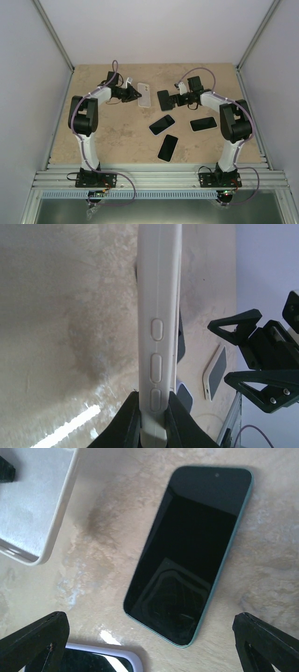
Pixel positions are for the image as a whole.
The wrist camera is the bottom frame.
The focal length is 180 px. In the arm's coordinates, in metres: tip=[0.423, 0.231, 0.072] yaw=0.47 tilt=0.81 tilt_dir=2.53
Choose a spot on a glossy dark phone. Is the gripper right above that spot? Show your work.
Glossy dark phone: pixel (192, 546)
Where the gripper would land: (182, 616)
Gap right in the image: about 0.010 m
Gap up in the image: about 0.055 m
Image right, in the arm's axes = (cos(yaw), sin(yaw)) = (cos(0.47), sin(0.47)) = (0.892, 0.453)
Image up, in the arm's axes = (-sin(yaw), cos(yaw)) = (-0.453, 0.892)
Move = gap right * image right + gap up * image up = 0.010 * (0.892, 0.453) + 0.055 * (-0.453, 0.892) = (-0.016, 0.054) m
Target = tip + move = (0.423, 0.231) + (-0.016, 0.054) = (0.407, 0.285) m
Distance to move = sqrt((-0.016)^2 + 0.054^2) = 0.056 m
Lined up (within 0.02 m)? 0.056 >= 0.02, so no
